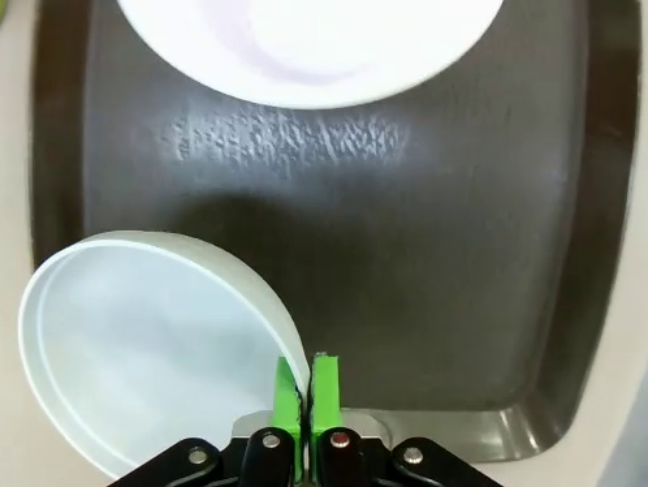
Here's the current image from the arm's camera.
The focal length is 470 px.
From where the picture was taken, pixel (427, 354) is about 24.1 cm away.
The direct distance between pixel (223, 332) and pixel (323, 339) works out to 7.7 cm.
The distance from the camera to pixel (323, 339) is 23.7 cm.
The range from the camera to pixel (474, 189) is 21.9 cm.
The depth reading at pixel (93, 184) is 21.7 cm.
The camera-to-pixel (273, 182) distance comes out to 21.7 cm.
